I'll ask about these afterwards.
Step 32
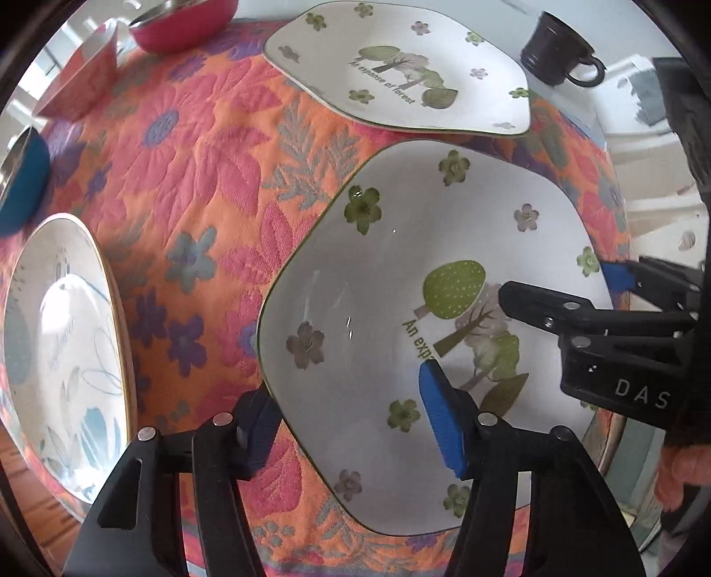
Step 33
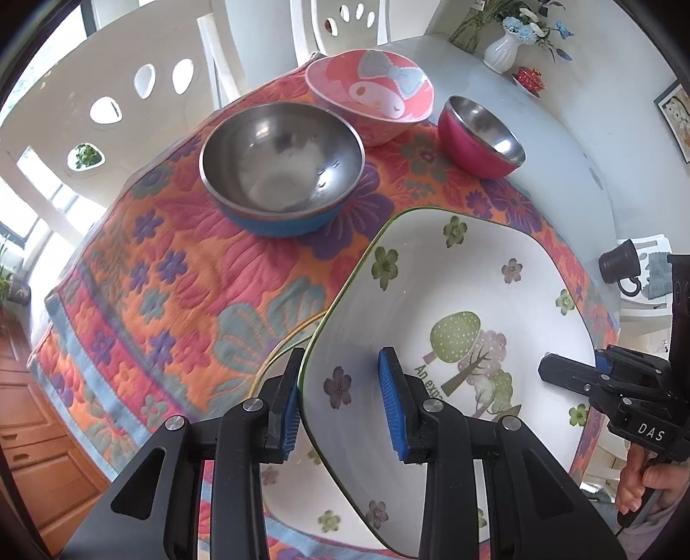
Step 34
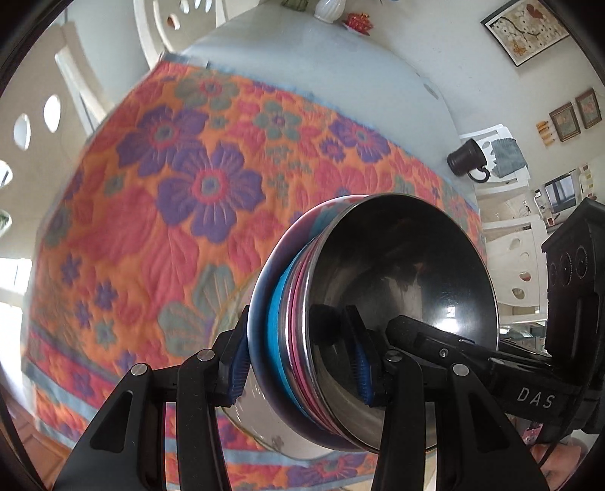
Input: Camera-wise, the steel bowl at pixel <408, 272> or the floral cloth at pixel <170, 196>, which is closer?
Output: the steel bowl
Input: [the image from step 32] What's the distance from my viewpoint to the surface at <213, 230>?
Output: 0.128 metres
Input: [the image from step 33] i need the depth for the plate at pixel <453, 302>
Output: 0.152 metres
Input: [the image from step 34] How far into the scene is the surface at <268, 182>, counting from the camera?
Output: 0.236 metres
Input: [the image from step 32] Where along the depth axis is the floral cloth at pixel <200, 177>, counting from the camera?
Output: 0.132 metres
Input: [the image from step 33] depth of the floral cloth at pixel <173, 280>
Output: 0.183 metres
